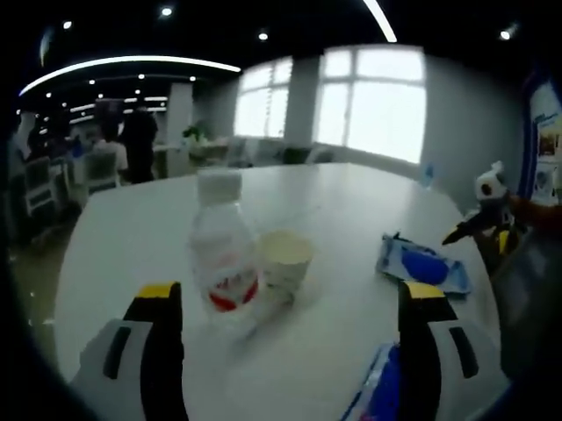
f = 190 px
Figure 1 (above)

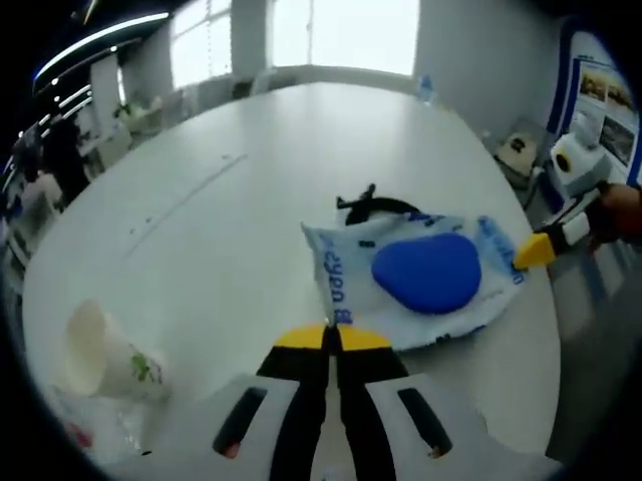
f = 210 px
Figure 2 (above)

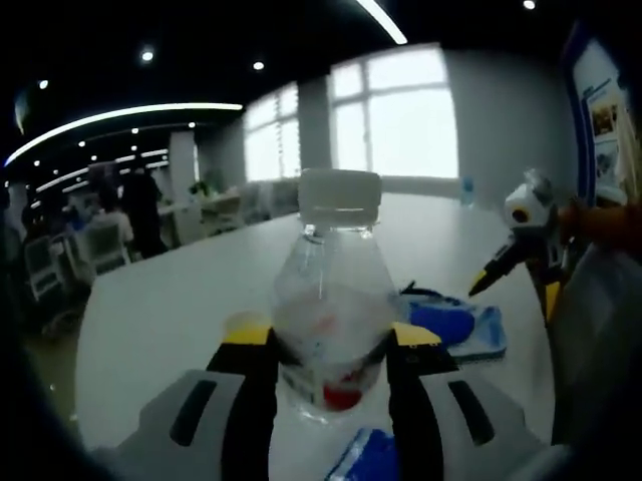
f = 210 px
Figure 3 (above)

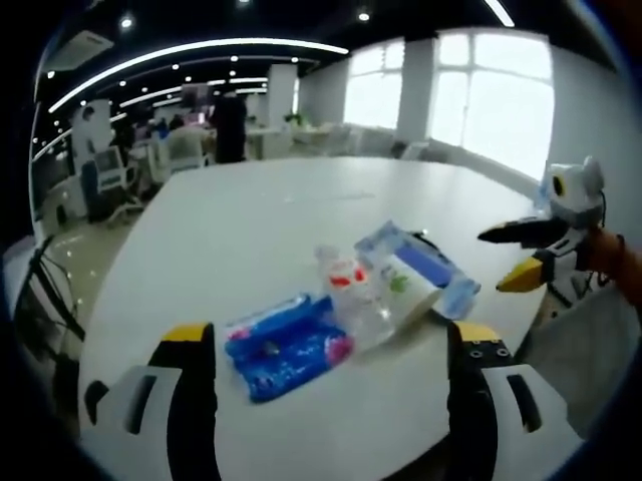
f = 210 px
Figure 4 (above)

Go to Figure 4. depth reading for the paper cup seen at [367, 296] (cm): 24.2
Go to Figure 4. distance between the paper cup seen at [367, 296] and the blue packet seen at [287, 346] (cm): 10.8
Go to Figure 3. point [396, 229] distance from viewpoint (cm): 85.3
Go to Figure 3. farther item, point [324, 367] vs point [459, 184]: point [459, 184]
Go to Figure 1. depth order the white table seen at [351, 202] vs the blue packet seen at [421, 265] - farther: white table
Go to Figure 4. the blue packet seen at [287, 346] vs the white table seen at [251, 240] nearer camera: blue packet
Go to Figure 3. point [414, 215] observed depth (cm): 109.7
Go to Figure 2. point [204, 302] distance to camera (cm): 16.3
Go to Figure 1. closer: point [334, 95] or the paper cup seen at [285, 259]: paper cup seen at [285, 259]
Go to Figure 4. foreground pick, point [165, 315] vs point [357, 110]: point [165, 315]
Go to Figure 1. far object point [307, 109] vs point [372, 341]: point [307, 109]
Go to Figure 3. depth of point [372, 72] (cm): 219.9
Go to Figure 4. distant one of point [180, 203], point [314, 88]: point [314, 88]
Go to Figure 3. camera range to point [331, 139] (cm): 288.2
